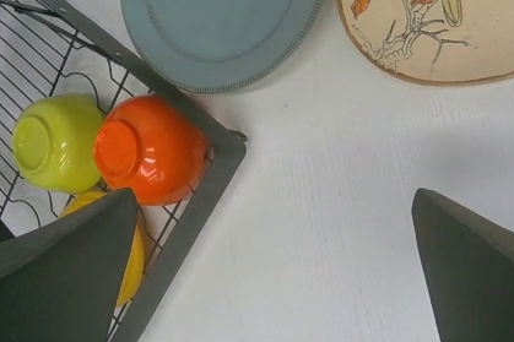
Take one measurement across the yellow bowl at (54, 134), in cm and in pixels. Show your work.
Physical size ≈ 9.8 cm
Edge pixels: (54, 189), (59, 95)
Apparent size = √((59 − 54)² + (189 − 95)²) = 94 px
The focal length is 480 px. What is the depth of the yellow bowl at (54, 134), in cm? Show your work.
Depth = focal length × physical size ÷ apparent size = 480 × 9.8 ÷ 94 = 50.0 cm
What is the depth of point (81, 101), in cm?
50.5
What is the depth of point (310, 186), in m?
0.427
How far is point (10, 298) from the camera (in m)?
0.081
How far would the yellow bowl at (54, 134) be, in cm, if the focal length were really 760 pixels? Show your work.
Depth = focal length × physical size ÷ apparent size = 760 × 9.8 ÷ 94 = 79.2 cm
